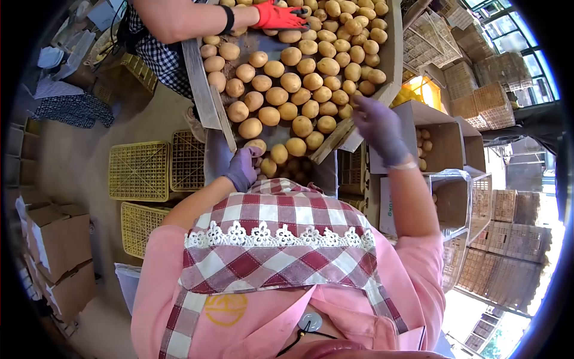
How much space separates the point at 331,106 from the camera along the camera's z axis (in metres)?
0.468

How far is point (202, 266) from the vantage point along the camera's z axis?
161mm

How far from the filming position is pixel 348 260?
188 millimetres

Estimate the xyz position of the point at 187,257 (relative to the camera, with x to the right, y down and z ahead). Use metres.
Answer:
(-0.106, 0.083, 0.163)

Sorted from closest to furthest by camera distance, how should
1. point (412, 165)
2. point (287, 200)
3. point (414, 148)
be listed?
point (287, 200) → point (412, 165) → point (414, 148)

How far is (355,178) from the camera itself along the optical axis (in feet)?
2.825

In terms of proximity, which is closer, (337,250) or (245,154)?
(337,250)

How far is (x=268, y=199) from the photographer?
9.81 inches

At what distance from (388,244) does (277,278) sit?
0.566 feet

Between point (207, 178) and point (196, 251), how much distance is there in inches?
15.83

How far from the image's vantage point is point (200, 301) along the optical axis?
0.132 meters

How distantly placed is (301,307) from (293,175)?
0.730m

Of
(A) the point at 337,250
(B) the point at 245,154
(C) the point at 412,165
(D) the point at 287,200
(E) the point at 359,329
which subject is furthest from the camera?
(B) the point at 245,154

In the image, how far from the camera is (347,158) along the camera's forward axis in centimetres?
93.0

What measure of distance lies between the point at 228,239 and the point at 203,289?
0.063 m

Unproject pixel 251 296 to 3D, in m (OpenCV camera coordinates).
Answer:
(-0.034, 0.108, 0.146)

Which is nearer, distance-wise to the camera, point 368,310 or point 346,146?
point 368,310

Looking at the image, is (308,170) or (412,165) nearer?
(412,165)

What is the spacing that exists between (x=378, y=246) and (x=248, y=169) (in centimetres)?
30.1

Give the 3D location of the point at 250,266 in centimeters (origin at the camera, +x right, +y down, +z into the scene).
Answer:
(-3.8, 8.8, 17.1)

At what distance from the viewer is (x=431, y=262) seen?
20.2cm

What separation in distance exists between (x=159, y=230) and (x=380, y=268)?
33.2 cm

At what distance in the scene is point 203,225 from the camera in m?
0.214
